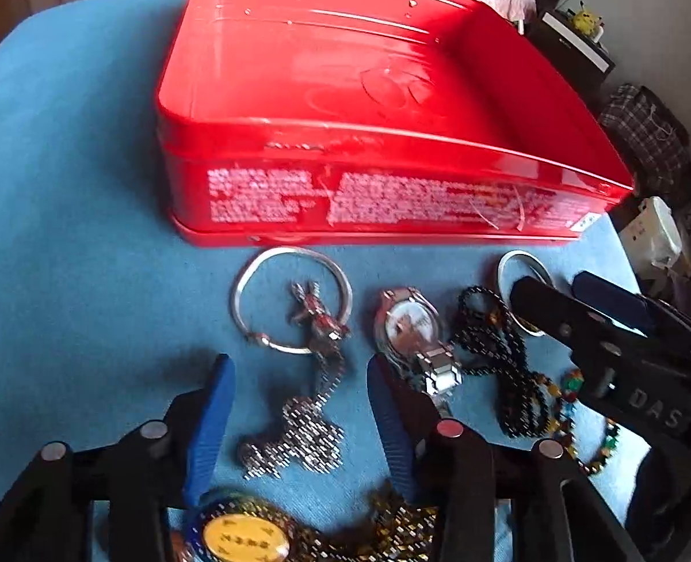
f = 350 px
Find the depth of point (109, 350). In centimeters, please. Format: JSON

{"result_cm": 11.0}

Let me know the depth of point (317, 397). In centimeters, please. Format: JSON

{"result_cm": 12.6}

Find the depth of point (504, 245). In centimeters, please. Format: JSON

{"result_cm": 18.9}

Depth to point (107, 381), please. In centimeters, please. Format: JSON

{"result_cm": 10.6}

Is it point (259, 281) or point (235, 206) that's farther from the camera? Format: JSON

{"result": "point (259, 281)"}

